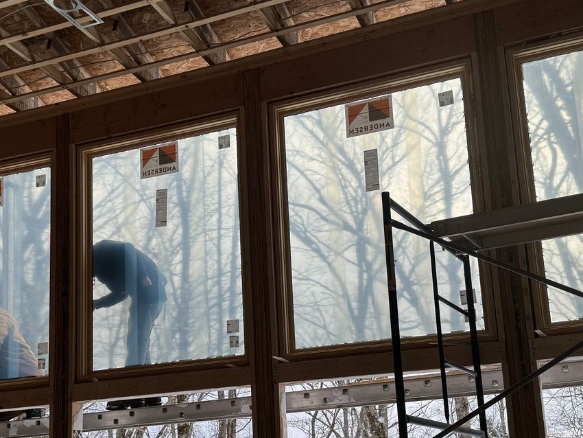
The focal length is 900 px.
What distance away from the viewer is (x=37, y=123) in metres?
6.75

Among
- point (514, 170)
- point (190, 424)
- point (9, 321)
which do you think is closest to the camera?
point (514, 170)

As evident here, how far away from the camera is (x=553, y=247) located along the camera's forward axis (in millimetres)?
5289

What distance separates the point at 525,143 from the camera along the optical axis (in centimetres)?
554

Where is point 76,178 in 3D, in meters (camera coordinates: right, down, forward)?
(-1.58, -0.30, 6.51)

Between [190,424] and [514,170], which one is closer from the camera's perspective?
[514,170]

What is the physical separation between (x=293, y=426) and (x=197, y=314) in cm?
406

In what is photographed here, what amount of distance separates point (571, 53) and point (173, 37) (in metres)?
2.61

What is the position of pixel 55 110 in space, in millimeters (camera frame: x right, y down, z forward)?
(-1758, -801, 6661)

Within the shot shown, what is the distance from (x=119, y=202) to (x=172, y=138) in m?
0.60

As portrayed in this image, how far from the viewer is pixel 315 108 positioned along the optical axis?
242 inches

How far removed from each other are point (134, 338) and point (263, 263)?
1.07 meters

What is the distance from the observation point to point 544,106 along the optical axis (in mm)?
5608

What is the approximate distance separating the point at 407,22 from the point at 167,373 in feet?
9.03

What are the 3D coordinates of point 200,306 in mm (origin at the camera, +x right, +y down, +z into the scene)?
(-611, 586, 5945)

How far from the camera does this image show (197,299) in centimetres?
597

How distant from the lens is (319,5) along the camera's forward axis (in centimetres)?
621

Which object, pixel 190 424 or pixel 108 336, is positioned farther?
pixel 190 424

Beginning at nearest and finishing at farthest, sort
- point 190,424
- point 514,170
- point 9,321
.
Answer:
1. point 514,170
2. point 9,321
3. point 190,424

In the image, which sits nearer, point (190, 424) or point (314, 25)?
point (314, 25)

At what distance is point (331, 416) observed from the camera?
9.42m

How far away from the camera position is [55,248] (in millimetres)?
6381

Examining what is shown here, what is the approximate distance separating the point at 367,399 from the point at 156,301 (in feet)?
5.17
